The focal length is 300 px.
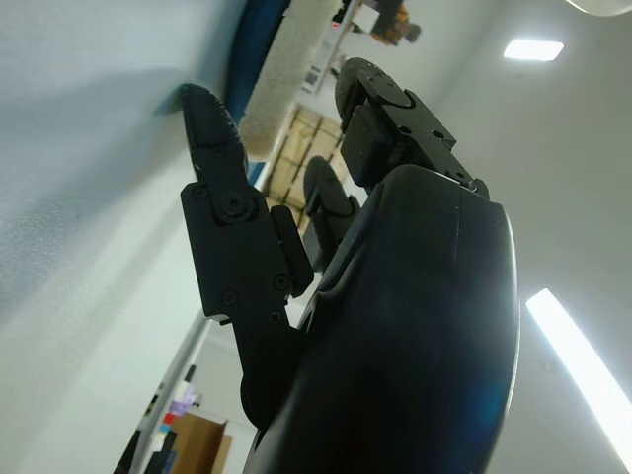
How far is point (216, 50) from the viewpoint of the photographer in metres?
0.122

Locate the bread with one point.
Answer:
[285,74]

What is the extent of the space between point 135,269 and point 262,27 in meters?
0.126

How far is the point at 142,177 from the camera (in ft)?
0.363

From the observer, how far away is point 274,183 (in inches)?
146.23

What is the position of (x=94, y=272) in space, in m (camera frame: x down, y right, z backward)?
(0.015, -0.077, -0.108)

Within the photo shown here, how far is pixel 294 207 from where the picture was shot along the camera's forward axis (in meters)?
3.843

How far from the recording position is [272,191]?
3.767 m

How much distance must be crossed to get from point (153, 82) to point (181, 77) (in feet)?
0.053

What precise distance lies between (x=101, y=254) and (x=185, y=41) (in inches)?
3.11

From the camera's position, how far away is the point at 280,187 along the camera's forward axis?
3732 millimetres

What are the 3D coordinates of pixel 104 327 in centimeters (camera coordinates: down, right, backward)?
(4.5, -9.5, -14.0)

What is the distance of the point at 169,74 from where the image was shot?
0.096 metres

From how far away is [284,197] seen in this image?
3793mm
